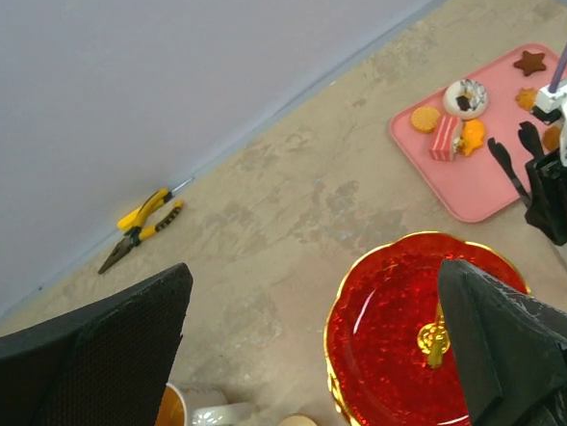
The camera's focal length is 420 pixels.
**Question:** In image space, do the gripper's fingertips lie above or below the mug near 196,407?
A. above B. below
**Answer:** A.

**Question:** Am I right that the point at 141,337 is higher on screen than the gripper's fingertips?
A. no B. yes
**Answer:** A.

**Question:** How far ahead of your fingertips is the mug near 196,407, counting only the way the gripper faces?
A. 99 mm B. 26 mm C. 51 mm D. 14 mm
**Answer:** C.

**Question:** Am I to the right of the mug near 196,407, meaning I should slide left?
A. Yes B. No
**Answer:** A.

